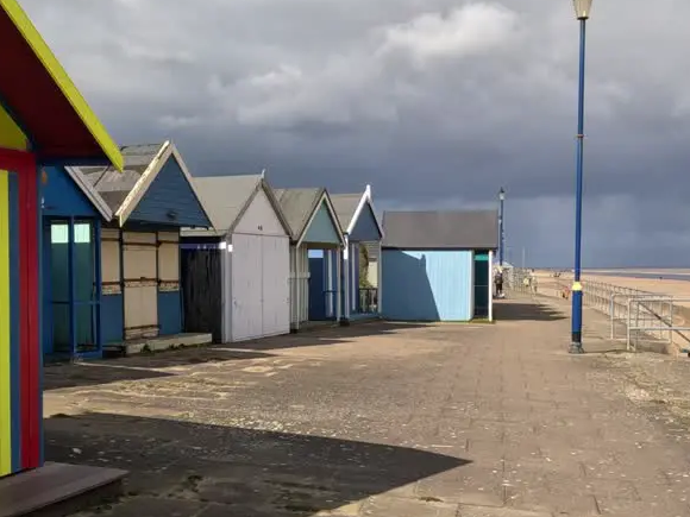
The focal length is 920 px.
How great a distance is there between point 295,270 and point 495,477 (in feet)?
68.2

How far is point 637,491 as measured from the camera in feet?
25.2

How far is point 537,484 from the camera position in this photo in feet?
25.7

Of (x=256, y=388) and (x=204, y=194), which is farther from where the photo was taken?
(x=204, y=194)

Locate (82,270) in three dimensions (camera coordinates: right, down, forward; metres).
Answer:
(-5.17, 0.23, 17.85)

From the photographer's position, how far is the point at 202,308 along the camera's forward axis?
22466 millimetres

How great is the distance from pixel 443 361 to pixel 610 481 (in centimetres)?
1051

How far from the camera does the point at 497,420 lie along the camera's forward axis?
36.8ft

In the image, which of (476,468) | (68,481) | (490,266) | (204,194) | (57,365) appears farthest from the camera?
(490,266)

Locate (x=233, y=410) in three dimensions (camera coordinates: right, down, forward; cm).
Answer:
(-139, 190, 1135)

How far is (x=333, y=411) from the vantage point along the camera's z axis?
11525 millimetres

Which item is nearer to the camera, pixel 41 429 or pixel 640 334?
pixel 41 429

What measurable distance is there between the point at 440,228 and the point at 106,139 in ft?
91.8

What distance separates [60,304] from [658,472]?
490 inches

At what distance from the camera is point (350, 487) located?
7480 millimetres

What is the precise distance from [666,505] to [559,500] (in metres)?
0.80

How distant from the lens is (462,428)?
10.6m

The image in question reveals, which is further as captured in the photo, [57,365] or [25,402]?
[57,365]

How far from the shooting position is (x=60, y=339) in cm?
1757

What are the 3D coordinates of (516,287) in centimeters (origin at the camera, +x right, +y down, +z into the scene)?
(1380, 241, 7642)

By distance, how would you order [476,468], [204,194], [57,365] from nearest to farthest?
[476,468], [57,365], [204,194]

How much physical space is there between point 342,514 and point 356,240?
26.5m

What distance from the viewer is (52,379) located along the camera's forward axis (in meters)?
14.0
